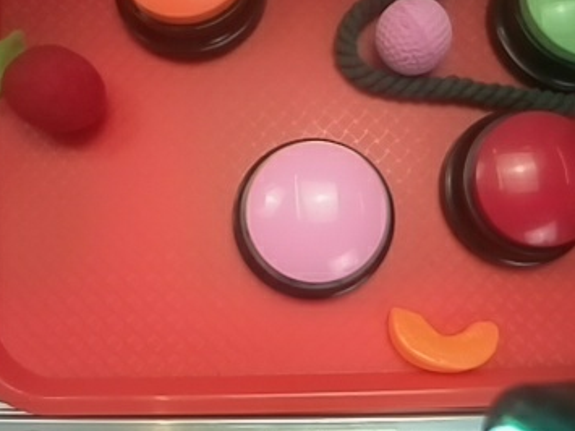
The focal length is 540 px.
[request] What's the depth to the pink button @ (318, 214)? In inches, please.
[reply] ~11 in
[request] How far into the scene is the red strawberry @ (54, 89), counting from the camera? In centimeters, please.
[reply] ~28 cm
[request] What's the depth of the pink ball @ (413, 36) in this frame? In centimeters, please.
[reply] ~28 cm
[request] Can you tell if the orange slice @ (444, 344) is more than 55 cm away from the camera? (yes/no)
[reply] no
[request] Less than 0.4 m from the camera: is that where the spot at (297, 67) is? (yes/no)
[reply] yes
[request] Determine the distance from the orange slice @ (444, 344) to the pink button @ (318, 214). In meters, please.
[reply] ~0.10 m
